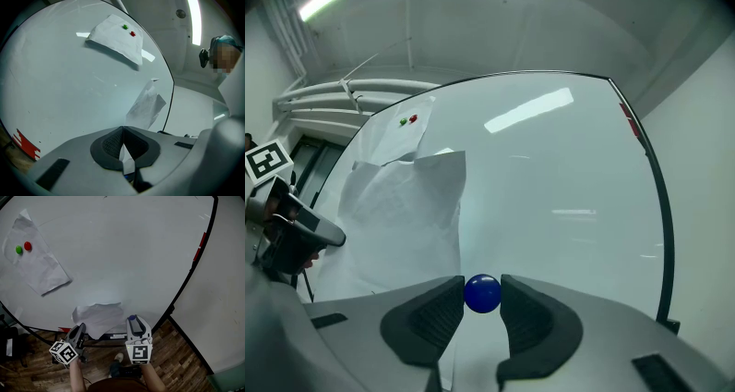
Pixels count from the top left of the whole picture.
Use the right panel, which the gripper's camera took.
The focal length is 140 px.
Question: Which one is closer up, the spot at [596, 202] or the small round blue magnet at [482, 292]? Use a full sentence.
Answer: Of the spot at [596, 202] and the small round blue magnet at [482, 292], the shallower in depth is the small round blue magnet at [482, 292].

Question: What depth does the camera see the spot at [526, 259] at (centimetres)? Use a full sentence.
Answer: From where the picture was taken, the spot at [526, 259] is about 14.2 centimetres away.

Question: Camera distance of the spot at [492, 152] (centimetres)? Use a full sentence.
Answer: The distance between the lens and the spot at [492, 152] is 22.9 centimetres.

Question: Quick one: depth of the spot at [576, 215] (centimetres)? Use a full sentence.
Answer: The camera's distance to the spot at [576, 215] comes out to 15.2 centimetres.

